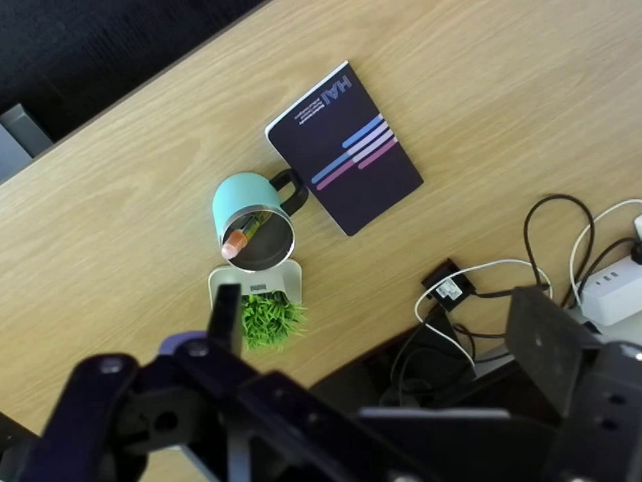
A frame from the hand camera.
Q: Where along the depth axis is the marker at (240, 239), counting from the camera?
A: Around 0.563m.
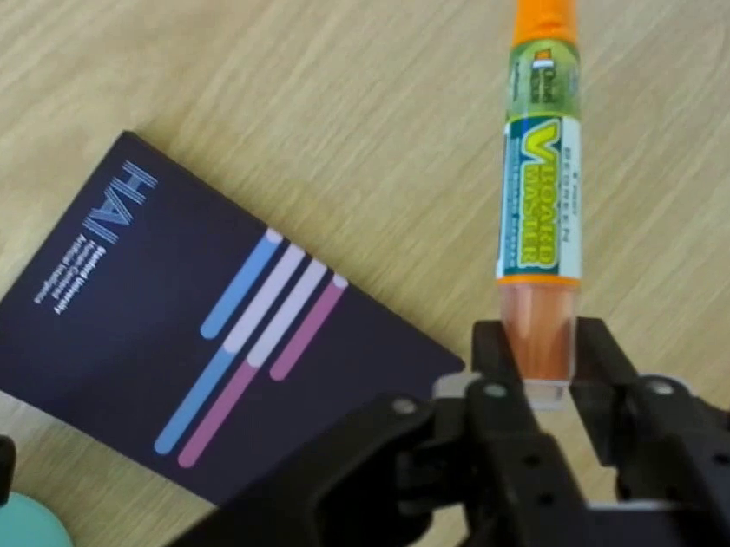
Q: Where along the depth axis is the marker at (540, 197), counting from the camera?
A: Around 0.163m.
